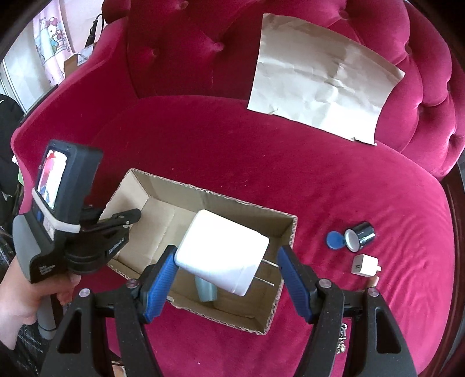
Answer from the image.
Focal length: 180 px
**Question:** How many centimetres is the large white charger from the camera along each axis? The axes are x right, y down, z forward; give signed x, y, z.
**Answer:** [-0.6, 3.0, 10.5]

